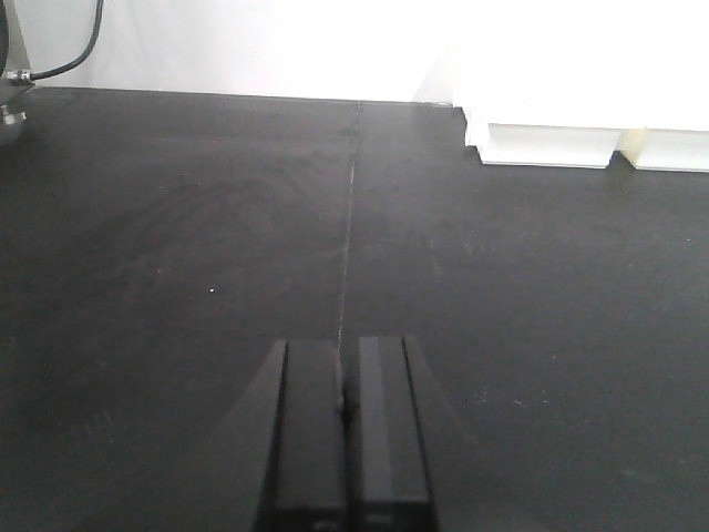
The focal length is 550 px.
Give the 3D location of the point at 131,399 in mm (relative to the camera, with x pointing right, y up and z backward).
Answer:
(-117, -87, -306)

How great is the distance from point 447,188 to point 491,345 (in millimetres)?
218

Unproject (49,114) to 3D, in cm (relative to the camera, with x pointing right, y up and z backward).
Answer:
(-35.4, 15.3, -67.1)

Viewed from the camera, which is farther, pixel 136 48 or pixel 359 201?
pixel 136 48

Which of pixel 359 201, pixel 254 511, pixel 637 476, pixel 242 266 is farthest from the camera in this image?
pixel 359 201

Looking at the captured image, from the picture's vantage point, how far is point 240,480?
0.235 ft

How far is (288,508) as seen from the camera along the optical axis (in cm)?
7.3

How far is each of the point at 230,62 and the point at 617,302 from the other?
1.863 ft

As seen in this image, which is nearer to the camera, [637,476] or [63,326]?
[637,476]

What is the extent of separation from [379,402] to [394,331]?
0.273 meters

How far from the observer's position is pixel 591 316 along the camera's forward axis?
0.380 m

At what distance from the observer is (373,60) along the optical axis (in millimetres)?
732

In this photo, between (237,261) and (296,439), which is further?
(237,261)

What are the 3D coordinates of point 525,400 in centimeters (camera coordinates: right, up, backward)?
(10.4, -9.1, -31.6)

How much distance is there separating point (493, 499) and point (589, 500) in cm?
24.1

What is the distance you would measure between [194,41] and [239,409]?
728mm

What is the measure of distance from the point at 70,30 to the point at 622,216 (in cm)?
69.9

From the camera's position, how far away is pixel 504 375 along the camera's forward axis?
33.2 cm

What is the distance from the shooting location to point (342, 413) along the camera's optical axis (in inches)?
3.59

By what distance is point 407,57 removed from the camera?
728 millimetres

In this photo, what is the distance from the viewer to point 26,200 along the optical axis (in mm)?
490

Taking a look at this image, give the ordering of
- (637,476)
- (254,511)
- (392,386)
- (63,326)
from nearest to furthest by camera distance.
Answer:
(254,511), (392,386), (637,476), (63,326)

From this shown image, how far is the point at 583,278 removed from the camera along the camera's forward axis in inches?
16.39
